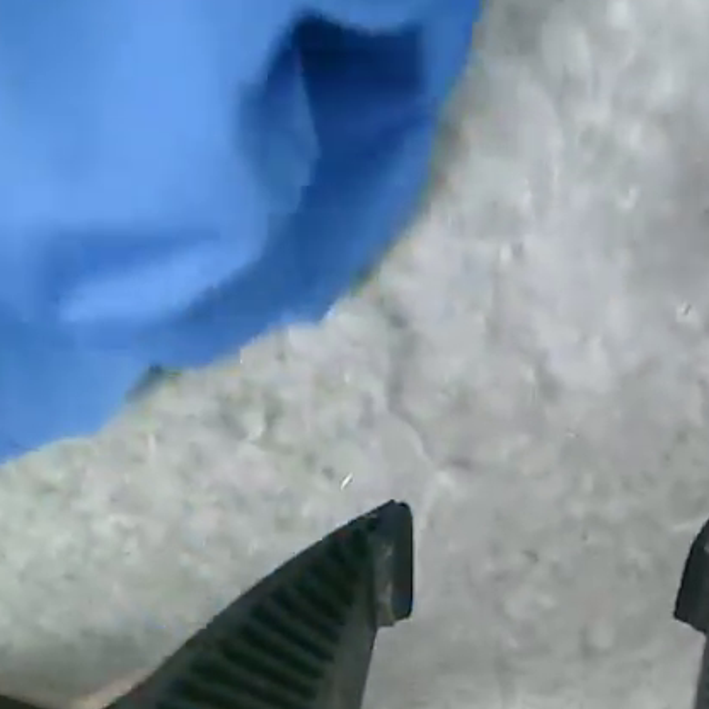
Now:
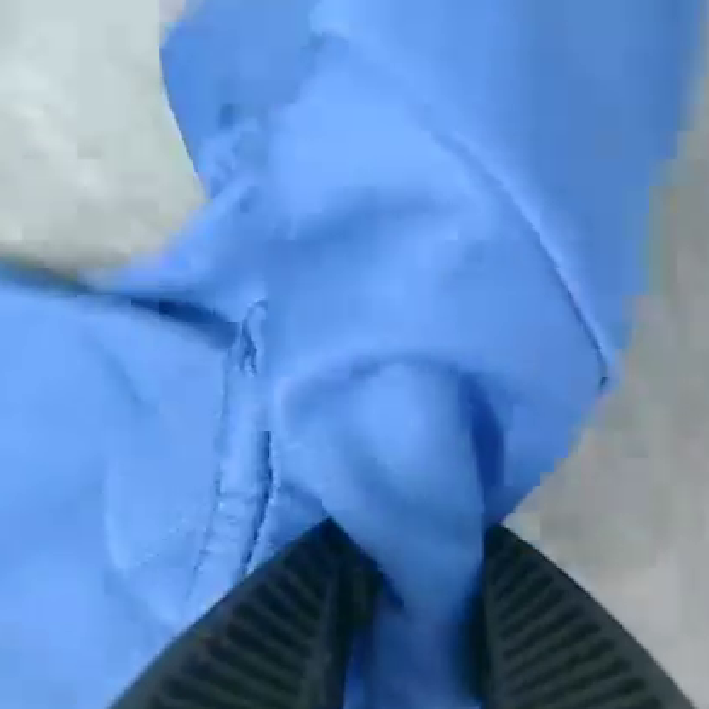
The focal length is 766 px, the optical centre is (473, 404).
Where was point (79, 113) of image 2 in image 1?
out of view
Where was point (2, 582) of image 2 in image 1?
[145, 353]
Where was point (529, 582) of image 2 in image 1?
on the gripper
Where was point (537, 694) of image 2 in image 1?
on the gripper
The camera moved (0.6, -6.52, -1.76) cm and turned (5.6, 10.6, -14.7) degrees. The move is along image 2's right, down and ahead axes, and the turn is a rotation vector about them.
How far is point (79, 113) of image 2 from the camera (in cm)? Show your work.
Match in image 1: out of view, so can't triangulate
Depth by eye: about 17.8 cm
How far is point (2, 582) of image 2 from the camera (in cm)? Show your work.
Match in image 1: (145, 353)
Lens distortion: small
With the camera's turn undone = (145, 353) rotated by (-5.6, -10.6, 14.7) degrees = (-17, 317)
Shift in y = 317 - 582 = -265 px
Pixels from centre = 317 - 404 = -87 px
Depth = (focal length * move down - pixels from centre * move ahead) / shift = (766 * (-6.52) - (-87) * (-1.76)) / (-265) = (-4994.32 - 153.12) / (-265) = -5147.44 / (-265) = 19.4 cm
